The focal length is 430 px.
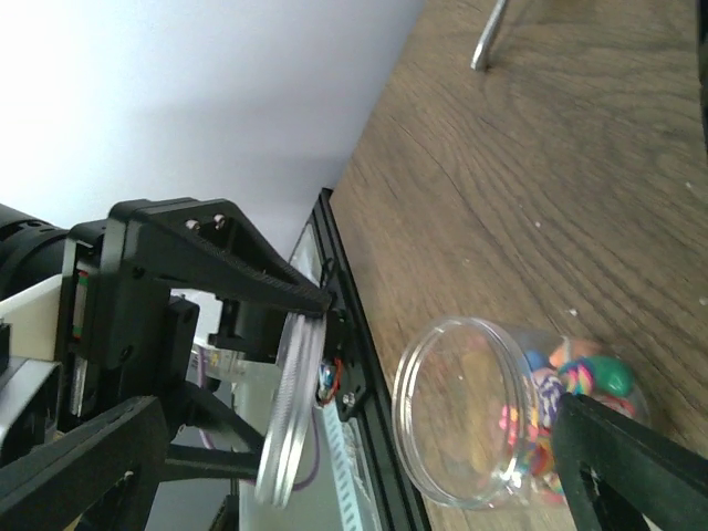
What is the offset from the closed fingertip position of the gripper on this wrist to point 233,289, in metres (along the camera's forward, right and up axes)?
(0.072, -0.047, 0.025)

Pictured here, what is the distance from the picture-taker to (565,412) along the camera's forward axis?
9.0 cm

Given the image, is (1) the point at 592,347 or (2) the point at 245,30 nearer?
(1) the point at 592,347

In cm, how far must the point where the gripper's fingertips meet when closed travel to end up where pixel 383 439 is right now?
34.0

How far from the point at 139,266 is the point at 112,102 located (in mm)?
547

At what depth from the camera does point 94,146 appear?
62.5cm

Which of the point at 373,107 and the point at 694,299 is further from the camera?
the point at 373,107

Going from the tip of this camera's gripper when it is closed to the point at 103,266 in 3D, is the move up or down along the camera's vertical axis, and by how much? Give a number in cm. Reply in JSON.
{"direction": "up", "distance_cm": 3.4}

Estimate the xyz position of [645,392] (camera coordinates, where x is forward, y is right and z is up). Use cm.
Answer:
(21.1, 14.5, -6.3)

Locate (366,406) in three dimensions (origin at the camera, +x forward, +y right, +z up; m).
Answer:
(0.449, 0.015, -0.147)

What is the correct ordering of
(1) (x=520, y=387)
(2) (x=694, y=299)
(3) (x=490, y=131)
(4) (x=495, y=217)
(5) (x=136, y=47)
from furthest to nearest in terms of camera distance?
(5) (x=136, y=47), (3) (x=490, y=131), (4) (x=495, y=217), (2) (x=694, y=299), (1) (x=520, y=387)

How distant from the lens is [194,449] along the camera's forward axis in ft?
0.661

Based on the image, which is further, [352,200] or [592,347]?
[352,200]

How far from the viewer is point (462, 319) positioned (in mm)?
207

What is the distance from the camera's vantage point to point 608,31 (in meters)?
0.277

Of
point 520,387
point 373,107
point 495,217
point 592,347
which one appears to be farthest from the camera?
point 373,107

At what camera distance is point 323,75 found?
2.064 ft

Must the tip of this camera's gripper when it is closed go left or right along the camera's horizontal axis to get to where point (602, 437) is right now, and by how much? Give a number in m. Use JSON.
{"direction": "right", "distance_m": 0.043}

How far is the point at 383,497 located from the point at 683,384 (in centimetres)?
27.8

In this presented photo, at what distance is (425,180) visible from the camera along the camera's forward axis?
44.4 cm

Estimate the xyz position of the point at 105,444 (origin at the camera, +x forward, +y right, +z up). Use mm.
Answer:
(73, -42, -31)

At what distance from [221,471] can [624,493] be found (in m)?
0.173

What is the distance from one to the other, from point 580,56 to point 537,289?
0.164 metres

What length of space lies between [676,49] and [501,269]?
163 millimetres

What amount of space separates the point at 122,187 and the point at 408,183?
46.8cm

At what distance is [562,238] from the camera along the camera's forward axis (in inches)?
10.90

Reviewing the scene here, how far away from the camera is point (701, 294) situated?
19.9 cm
